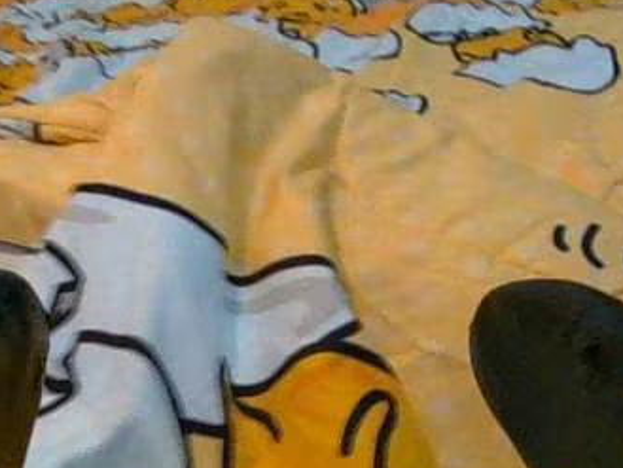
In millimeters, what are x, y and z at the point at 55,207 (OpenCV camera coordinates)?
(-153, -15, 441)

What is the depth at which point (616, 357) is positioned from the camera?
0.081 m

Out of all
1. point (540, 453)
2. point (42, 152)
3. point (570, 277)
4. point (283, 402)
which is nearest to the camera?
point (540, 453)

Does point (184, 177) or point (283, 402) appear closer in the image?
point (283, 402)

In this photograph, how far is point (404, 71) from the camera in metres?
0.668

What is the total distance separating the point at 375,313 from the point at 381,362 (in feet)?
0.131

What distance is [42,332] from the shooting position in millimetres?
104

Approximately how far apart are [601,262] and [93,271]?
240 mm

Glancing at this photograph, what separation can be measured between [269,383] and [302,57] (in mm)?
236

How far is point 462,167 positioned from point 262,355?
0.171m

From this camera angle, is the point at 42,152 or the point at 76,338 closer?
the point at 76,338

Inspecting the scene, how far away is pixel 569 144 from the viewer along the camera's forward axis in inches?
20.81

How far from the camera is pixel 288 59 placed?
48.5cm

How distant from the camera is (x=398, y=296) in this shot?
37.7 cm

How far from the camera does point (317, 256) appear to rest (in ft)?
1.185

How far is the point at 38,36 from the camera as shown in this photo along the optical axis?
874 millimetres

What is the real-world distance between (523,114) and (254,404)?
13.15 inches

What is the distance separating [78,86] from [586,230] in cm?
48.5

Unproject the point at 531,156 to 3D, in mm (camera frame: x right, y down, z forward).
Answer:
(139, -49, 517)

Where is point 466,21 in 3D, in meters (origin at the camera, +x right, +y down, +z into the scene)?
(0.151, -0.210, 0.789)

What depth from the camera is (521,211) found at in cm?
40.8

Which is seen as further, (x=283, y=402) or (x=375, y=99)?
(x=375, y=99)

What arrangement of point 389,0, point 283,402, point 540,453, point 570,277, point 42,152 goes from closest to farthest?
point 540,453, point 283,402, point 570,277, point 42,152, point 389,0
